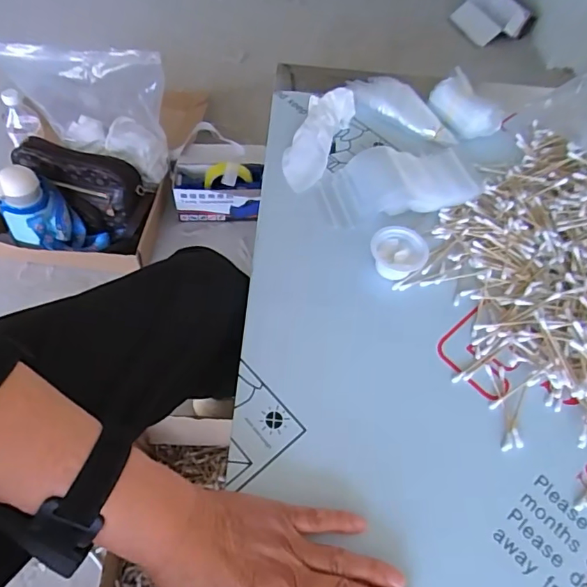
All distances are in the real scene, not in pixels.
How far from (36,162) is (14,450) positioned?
0.841 metres

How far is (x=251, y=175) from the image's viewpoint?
1.024m

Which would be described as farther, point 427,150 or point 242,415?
point 427,150

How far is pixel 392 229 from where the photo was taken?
47.0cm

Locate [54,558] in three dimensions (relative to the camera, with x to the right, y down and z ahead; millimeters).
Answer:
(-152, 168, 305)

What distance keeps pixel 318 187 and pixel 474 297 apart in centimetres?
20.1

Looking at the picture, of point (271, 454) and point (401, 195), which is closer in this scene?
point (271, 454)

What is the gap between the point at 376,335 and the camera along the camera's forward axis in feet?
1.469

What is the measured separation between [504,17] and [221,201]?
116.5cm

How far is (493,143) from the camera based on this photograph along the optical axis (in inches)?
22.92

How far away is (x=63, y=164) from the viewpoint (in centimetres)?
93.2

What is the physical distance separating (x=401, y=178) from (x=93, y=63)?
0.618 meters

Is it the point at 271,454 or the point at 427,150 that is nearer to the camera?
the point at 271,454

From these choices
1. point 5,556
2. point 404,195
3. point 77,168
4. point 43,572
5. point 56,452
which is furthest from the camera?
point 77,168

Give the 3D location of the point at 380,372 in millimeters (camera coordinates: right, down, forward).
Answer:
(77, 70, 426)

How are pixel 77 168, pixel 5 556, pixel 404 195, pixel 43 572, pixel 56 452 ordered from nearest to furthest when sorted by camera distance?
pixel 56 452 < pixel 5 556 < pixel 404 195 < pixel 43 572 < pixel 77 168

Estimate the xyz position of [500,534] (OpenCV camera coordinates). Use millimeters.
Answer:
(153, 178, 356)

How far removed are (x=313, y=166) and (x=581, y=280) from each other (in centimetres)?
29.3

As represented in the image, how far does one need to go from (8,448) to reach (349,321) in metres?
0.292

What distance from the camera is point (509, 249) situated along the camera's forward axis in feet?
1.603

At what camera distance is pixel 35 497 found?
0.264m

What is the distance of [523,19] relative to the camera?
1.471m

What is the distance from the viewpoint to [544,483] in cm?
37.8
